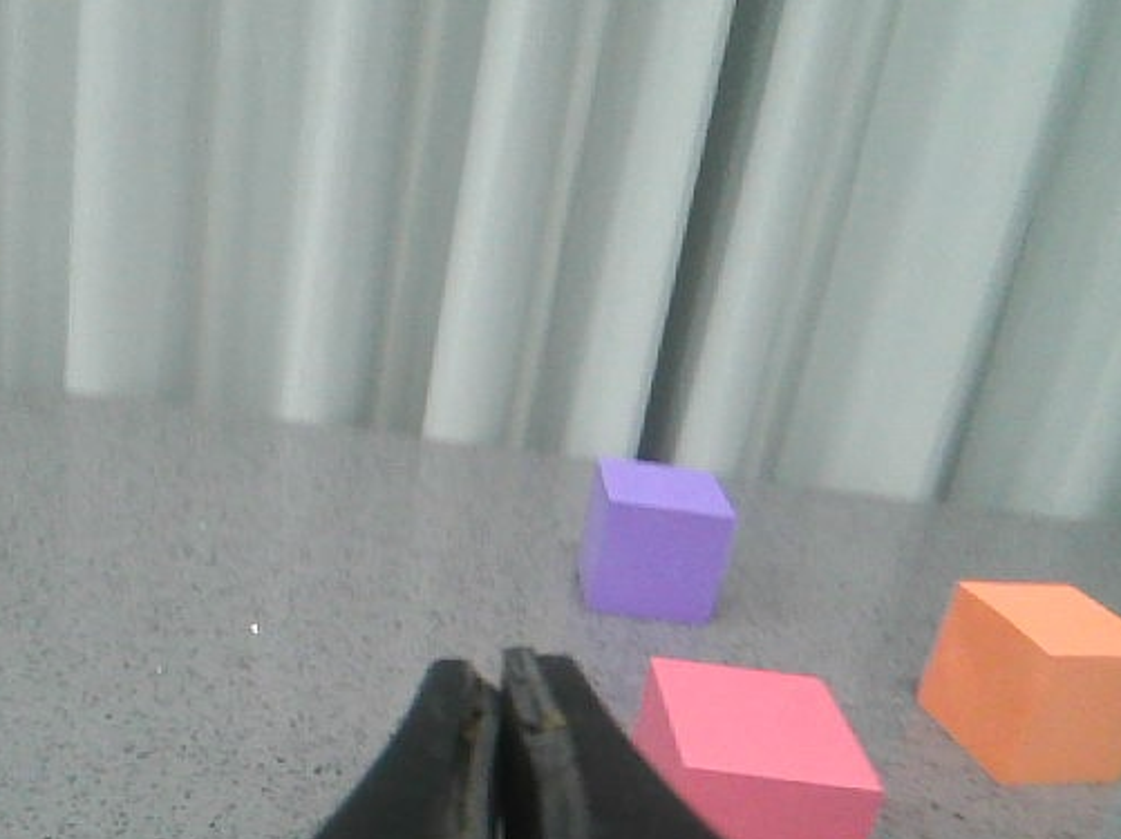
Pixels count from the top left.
How wide is the purple block at pixel column 661, row 520 from the gripper's point of view? Tell me briefly. Answer: It measures about 3 inches.
Guess how far the red block at pixel column 759, row 752 is from the lens. Tell me briefly. Answer: I'd estimate 13 inches.
Give me the direct distance from the red block at pixel column 759, row 752 to the orange block at pixel column 1039, row 681. Tell me briefly. Answer: 7 inches
